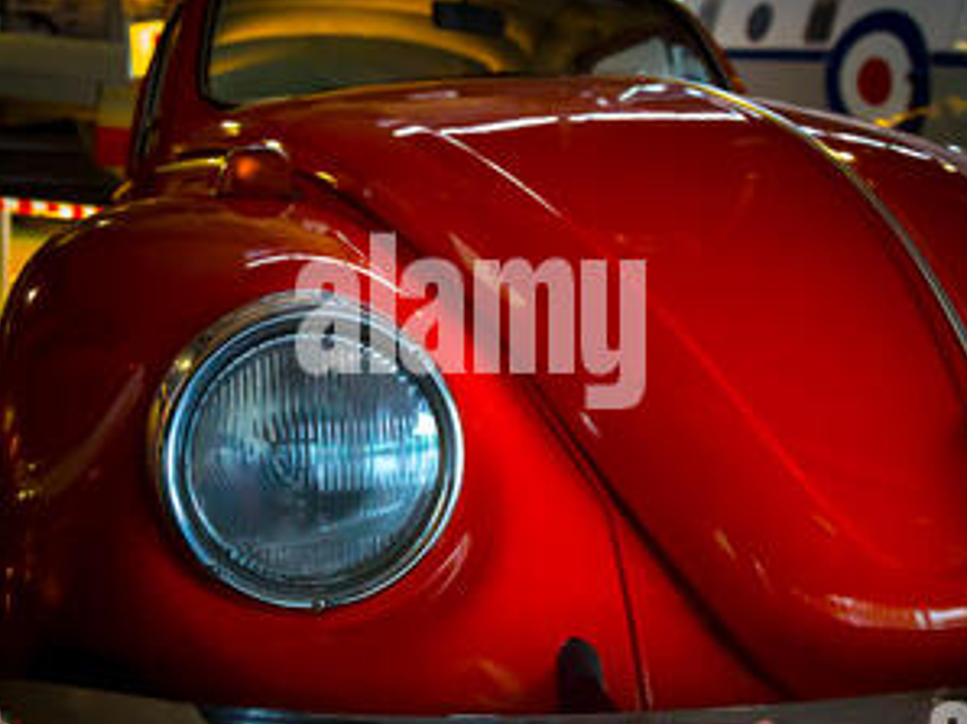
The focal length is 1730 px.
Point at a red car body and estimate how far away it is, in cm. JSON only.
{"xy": [566, 498], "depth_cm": 129.6}
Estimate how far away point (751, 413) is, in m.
1.305
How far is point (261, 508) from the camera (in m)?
1.201
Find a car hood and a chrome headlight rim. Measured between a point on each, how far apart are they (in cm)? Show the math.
Car hood: pixel (796, 352), depth ≈ 133.9 cm
Chrome headlight rim: pixel (238, 345), depth ≈ 120.6 cm
Gap across the image ≈ 41.5 cm
Depth gap = 133.9 − 120.6 = 13.3 cm
Straight-line distance = √(gap across the image² + depth gap²) = √(41.5² + 13.3²) = 43.6 cm
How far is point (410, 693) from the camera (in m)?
1.231
